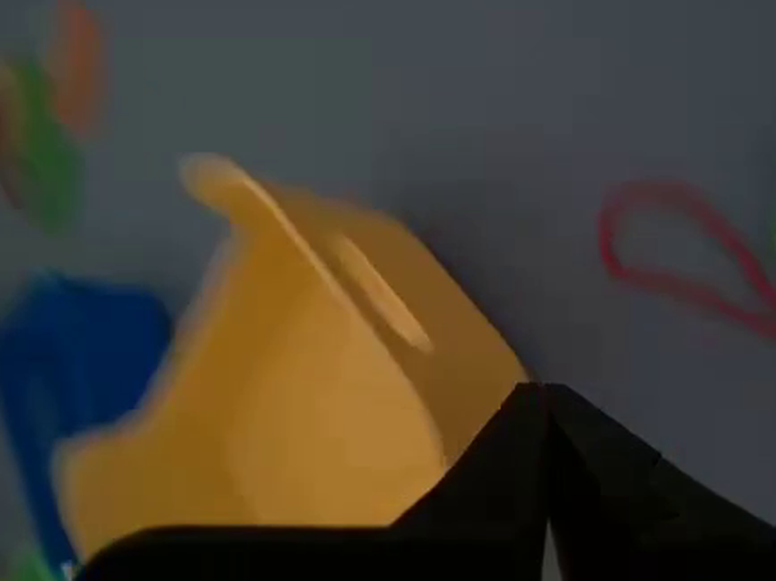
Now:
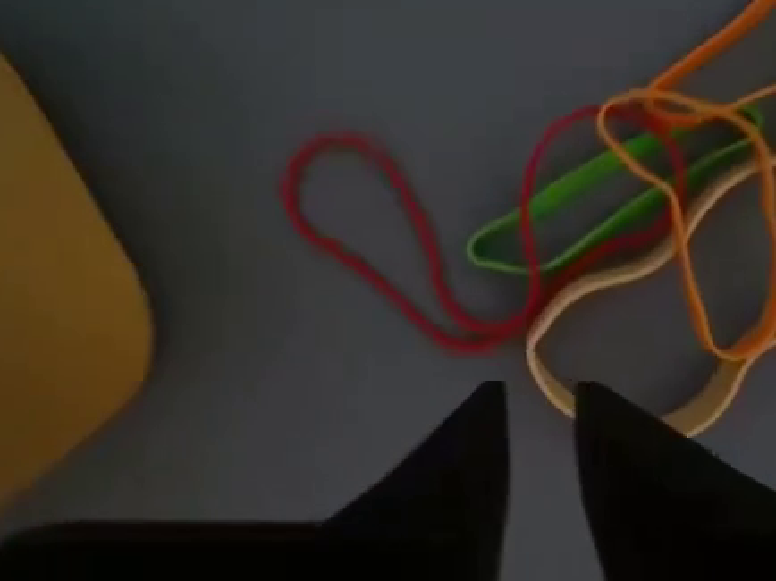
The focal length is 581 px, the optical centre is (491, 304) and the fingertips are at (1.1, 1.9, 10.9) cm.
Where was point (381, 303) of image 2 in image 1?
[705, 313]
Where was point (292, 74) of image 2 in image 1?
[586, 157]
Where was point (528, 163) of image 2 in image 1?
out of view
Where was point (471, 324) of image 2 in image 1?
out of view
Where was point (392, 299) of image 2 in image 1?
[714, 306]
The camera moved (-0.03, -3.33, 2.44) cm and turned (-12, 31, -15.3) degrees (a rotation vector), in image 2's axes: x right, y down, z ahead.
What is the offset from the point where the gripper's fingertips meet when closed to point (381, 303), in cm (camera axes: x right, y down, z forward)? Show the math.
In image 1: (705, 313)
Lens distortion: small
Without the rotation = (705, 313) rotated by (12, -31, 15.3) degrees = (390, 204)
Disparity in y = 204 - 303 = -99 px
Pixels from centre = 204 - 304 = -100 px
Depth = (focal length * move down - pixels from centre * move ahead) / disparity = (581 * (-3.33) - (-100) * 2.44) / (-99) = (-1934.73 - (-244)) / (-99) = -1690.73 / (-99) = 17.1 cm
Right of the camera = (x - centre x) * depth / focal length = (381 - 491) * 17.1 / 581 = -3.2 cm
Down from the camera = (y - centre y) * depth / focal length = (303 - 304) * 17.1 / 581 = 0.0 cm
Offset = (right, down, depth) - fingertips = (-3.2, 0.0, 17.1) - (1.1, 1.9, 10.9) = (-4.3, -1.9, 6.2) cm
Is that point where the fingertips would close? no
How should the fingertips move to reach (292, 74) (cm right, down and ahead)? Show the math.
In image 1: (586, 157)
Lens distortion: small
Without the rotation = (586, 157) rotated by (12, -31, 15.3) degrees = (318, -4)
Disparity in y = -4 - 74 = -78 px
Pixels from centre = -4 - 304 = -308 px
Depth = (focal length * move down - pixels from centre * move ahead) / disparity = (581 * (-3.33) - (-308) * 2.44) / (-78) = (-1934.73 - (-751.52)) / (-78) = -1183.21 / (-78) = 15.2 cm
Right of the camera = (x - centre x) * depth / focal length = (292 - 491) * 15.2 / 581 = -5.2 cm
Down from the camera = (y - centre y) * depth / focal length = (74 - 304) * 15.2 / 581 = -6.0 cm
Offset = (right, down, depth) - fingertips = (-5.2, -6.0, 15.2) - (1.1, 1.9, 10.9) = (-6.3, -7.9, 4.3) cm
Is that point where the fingertips would close? no
